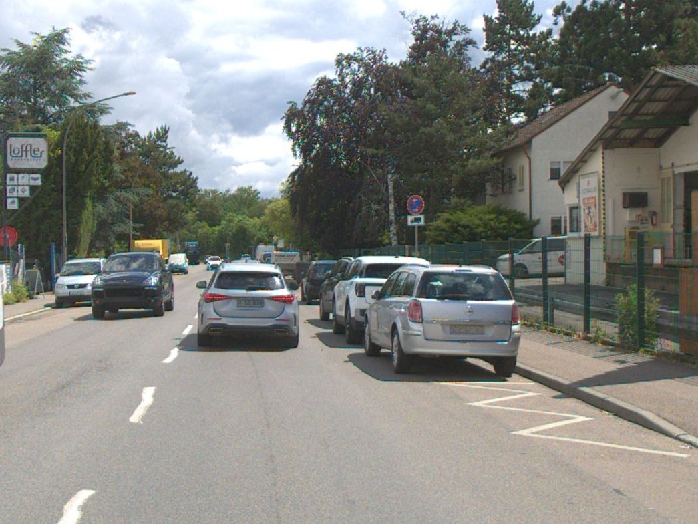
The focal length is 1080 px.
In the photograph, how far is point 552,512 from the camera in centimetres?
693

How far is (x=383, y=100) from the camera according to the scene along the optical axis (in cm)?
6610

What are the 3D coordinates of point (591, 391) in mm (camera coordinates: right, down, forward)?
(2799, 1424, 12731)

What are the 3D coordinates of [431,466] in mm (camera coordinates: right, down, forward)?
(619, 1486, 8268)

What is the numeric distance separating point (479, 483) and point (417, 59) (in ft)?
222

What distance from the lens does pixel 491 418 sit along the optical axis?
11.0 m

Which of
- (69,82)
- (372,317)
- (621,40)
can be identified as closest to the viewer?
(372,317)

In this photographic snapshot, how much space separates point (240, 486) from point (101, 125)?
55956 mm

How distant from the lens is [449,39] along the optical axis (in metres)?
73.1

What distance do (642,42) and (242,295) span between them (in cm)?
6116

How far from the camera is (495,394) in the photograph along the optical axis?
1290 cm

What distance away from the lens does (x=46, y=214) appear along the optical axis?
181 feet

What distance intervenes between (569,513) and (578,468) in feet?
4.96

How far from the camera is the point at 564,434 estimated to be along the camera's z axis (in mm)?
10134

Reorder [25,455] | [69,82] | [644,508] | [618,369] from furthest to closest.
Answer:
[69,82], [618,369], [25,455], [644,508]

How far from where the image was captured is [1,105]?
6146 cm

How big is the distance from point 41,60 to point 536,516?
57.1 m

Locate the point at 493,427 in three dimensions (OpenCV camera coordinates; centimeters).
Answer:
(138, 151, 1047)

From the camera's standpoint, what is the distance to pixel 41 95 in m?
59.6

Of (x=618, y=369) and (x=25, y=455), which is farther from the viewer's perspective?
(x=618, y=369)

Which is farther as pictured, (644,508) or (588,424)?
(588,424)

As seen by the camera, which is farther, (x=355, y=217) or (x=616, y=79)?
(x=355, y=217)

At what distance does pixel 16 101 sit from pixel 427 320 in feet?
163
